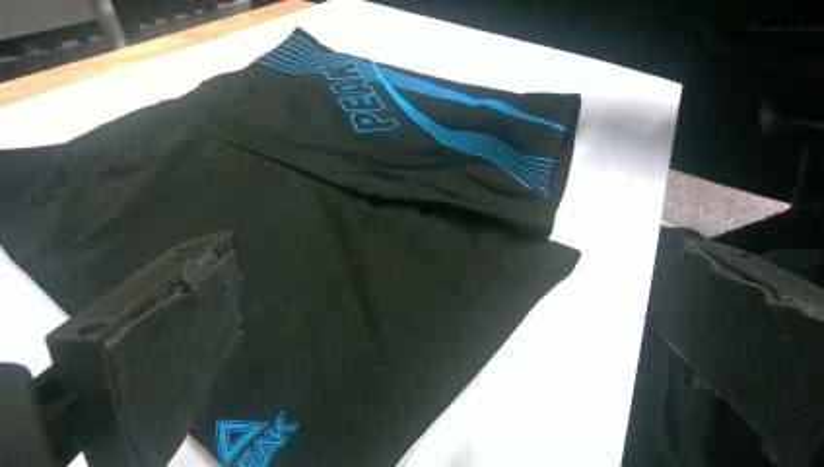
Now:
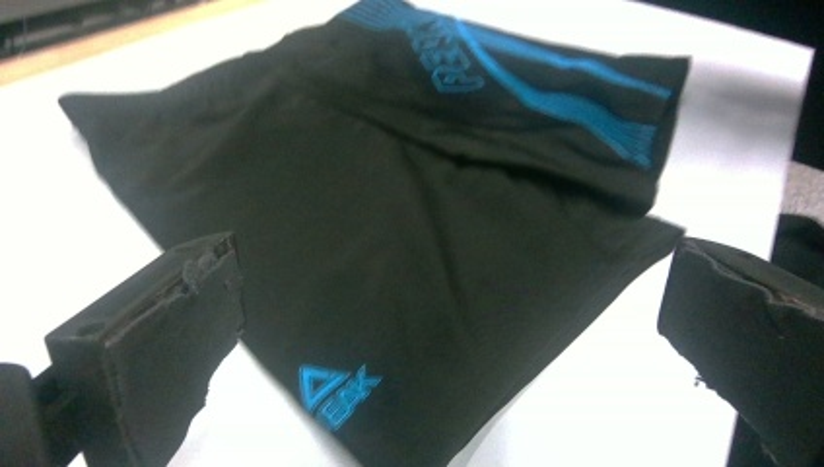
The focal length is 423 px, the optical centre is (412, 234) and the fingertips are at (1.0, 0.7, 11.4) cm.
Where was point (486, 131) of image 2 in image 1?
[400, 170]
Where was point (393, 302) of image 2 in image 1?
[311, 345]
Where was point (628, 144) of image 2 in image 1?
[530, 177]
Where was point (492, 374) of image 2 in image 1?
[409, 405]
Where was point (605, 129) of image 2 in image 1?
[509, 163]
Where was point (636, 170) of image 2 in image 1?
[537, 200]
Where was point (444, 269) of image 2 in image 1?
[360, 307]
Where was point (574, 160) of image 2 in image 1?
[481, 194]
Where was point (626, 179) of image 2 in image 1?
[529, 209]
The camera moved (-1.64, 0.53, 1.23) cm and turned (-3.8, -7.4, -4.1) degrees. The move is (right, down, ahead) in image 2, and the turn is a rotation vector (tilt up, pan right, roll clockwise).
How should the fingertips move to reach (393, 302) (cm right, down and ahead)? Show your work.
Match in image 1: (311, 345)
Lens distortion: small
Without the rotation = (311, 345) rotated by (3.8, 7.4, 4.1) degrees = (362, 308)
Shift in x = 362 − 393 = -31 px
Pixels from centre = 362 − 412 = -50 px
Depth = (focal length × move right − pixels from centre × move ahead) / shift = (423 × (-1.64) − (-50) × 1.23) / (-31) = (-693.72 − (-61.5)) / (-31) = -632.22 / (-31) = 20.4 cm
Right of the camera = (x − centre x) × depth / focal length = (393 − 412) × 20.4 / 423 = -0.9 cm
Down from the camera = (y − centre y) × depth / focal length = (302 − 234) × 20.4 / 423 = 3.3 cm
Offset = (right, down, depth) − fingertips = (-0.9, 3.3, 20.4) − (1.0, 0.7, 11.4) = (-1.9, 2.6, 9.0) cm
Would the fingertips close on that exact spot? no
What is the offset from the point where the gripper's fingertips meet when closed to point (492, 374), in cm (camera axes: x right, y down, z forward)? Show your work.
Match in image 1: (409, 405)
Lens distortion: small
Without the rotation = (409, 405) rotated by (3.8, 7.4, 4.1) degrees = (452, 375)
Shift in x = 452 − 492 = -40 px
Pixels from centre = 452 − 412 = 40 px
Depth = (focal length × move right − pixels from centre × move ahead) / shift = (423 × (-1.64) − 40 × 1.23) / (-40) = (-693.72 − 49.2) / (-40) = -742.92 / (-40) = 18.6 cm
Right of the camera = (x − centre x) × depth / focal length = (492 − 412) × 18.6 / 423 = 3.5 cm
Down from the camera = (y − centre y) × depth / focal length = (374 − 234) × 18.6 / 423 = 6.2 cm
Offset = (right, down, depth) − fingertips = (3.5, 6.2, 18.6) − (1.0, 0.7, 11.4) = (2.5, 5.5, 7.2) cm
Would the fingertips close on that exact spot? no
